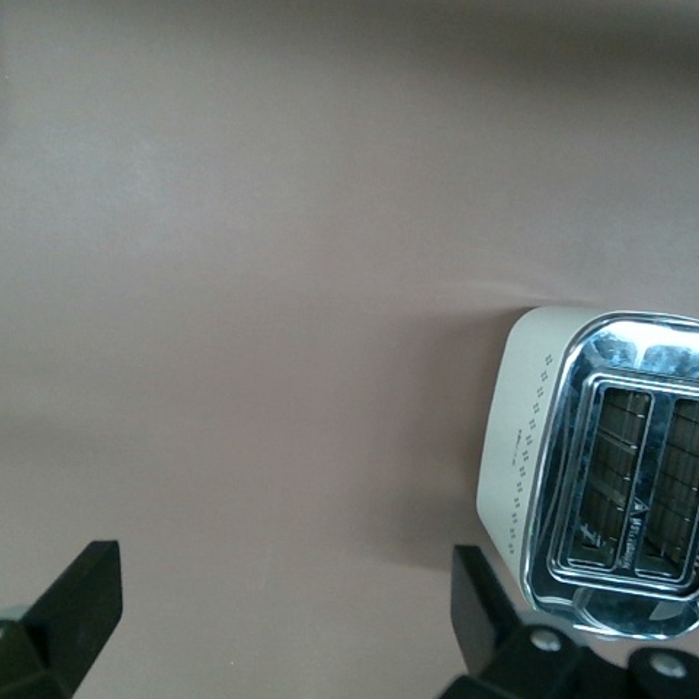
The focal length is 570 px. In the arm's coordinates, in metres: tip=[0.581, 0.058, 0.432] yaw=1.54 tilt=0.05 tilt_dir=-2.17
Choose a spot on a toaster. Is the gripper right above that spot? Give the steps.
Toaster: pixel (624, 423)
Where the gripper would land: (333, 373)
Gap right in the picture ≈ 0.229 m
Gap up in the picture ≈ -0.021 m
Picture right, in the arm's axes = (cos(yaw), sin(yaw)) = (cos(1.54), sin(1.54)) = (0.031, 1.000)
Picture up, in the arm's axes = (-sin(yaw), cos(yaw)) = (-1.000, 0.031)
Move = gap right × picture right + gap up × picture up = 0.229 × (0.031, 1.000) + (-0.021) × (-1.000, 0.031) = (0.028, 0.228) m
Goal = tip + move = (0.581, 0.058) + (0.028, 0.228) = (0.609, 0.286) m
Distance to move = √(0.028² + 0.228²) = 0.230 m
Lined up (within 0.02 m)? 0.230 ≥ 0.02, so no
